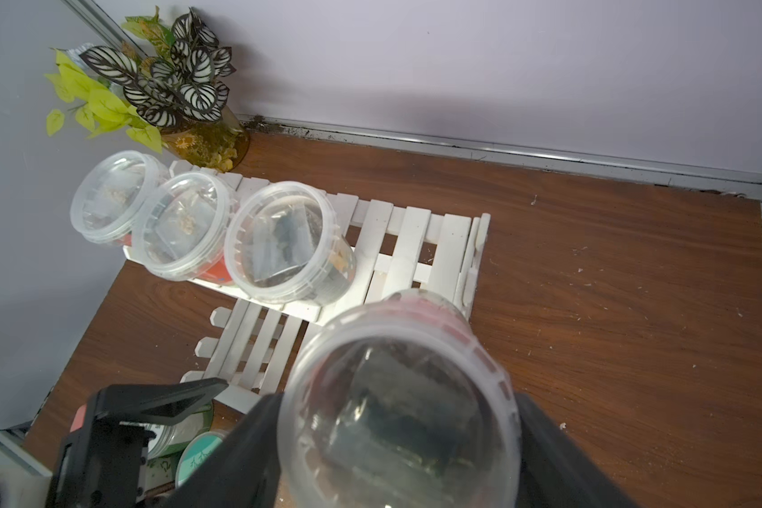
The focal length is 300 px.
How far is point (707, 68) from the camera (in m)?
0.341
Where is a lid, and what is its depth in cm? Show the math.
Position in the image: (185, 214)
Edge pixels: (166, 278), (196, 171)
Apparent size = sqrt((196 - 166)**2 + (278 - 171)**2) = 111 px
Real size ~ 6.8 cm
Distance from the camera = focal length * real size / apparent size = 300 * 6.8 / 111 = 18.4 cm
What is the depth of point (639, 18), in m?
0.321
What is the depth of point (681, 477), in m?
0.349
